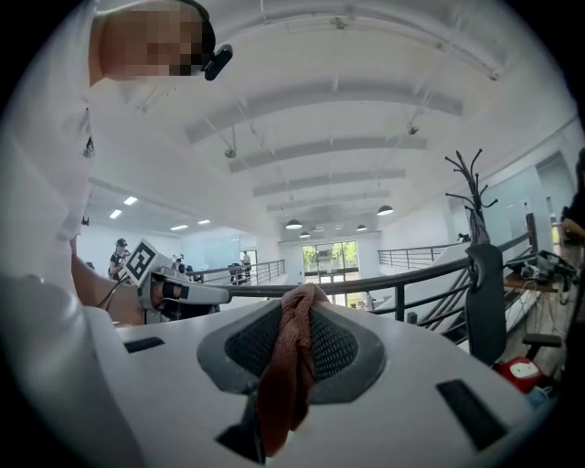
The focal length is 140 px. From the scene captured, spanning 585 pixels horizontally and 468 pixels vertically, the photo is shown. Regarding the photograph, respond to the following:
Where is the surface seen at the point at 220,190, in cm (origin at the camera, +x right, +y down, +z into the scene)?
(-193.1, -118.2, 340.0)

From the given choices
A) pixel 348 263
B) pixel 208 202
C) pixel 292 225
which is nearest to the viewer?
pixel 208 202

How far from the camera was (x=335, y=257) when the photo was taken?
7.662 m

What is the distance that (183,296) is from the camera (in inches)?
6.30

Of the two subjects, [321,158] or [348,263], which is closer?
[321,158]

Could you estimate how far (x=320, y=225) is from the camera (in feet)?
24.493

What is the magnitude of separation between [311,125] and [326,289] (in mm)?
3170

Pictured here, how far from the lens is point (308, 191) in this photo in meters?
5.154

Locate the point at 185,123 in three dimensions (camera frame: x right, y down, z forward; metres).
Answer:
(-2.037, -2.102, 1.803)

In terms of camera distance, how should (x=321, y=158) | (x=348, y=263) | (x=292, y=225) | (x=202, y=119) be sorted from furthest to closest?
(x=348, y=263) → (x=292, y=225) → (x=321, y=158) → (x=202, y=119)

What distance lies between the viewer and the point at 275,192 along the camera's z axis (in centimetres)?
488.8

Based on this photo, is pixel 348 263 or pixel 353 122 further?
pixel 348 263

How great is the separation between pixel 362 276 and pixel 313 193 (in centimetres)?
538.6

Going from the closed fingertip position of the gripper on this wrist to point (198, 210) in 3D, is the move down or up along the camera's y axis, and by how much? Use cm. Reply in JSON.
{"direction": "up", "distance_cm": 58.1}

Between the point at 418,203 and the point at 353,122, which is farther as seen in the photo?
the point at 418,203

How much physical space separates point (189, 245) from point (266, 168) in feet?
16.769

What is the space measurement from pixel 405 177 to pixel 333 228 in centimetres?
423.1

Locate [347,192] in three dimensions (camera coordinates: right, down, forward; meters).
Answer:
(2.265, -1.724, 5.329)

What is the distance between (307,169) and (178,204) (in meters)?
3.564

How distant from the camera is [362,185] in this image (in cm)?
476.7

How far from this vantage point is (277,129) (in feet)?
8.376

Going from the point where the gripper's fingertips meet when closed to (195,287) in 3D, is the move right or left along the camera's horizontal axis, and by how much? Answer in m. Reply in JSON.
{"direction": "left", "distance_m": 0.133}

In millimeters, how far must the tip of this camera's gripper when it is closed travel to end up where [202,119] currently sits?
3269

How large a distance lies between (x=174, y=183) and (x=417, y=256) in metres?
7.467

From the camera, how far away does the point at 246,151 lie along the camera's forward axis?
10.197 ft

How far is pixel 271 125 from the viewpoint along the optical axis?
7.992 feet

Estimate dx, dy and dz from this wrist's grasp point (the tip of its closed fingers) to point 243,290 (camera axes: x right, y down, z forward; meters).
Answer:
(-0.349, 0.354, 0.834)
